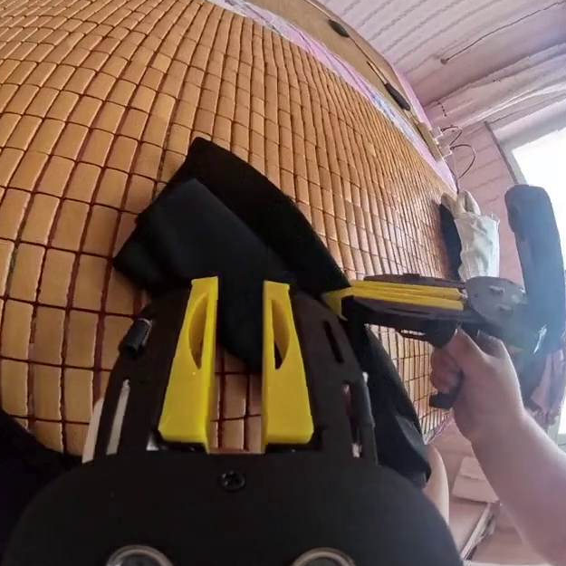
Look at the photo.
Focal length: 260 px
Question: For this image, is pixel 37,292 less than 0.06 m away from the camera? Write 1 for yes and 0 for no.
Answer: 0

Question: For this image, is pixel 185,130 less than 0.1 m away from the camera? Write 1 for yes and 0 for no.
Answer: 0

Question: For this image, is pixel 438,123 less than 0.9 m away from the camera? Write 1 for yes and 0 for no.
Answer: 0

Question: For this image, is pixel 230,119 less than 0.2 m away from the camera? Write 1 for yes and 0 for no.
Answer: 0

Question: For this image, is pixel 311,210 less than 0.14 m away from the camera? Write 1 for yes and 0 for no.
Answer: 0

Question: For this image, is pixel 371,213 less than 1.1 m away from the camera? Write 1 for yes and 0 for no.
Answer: 1

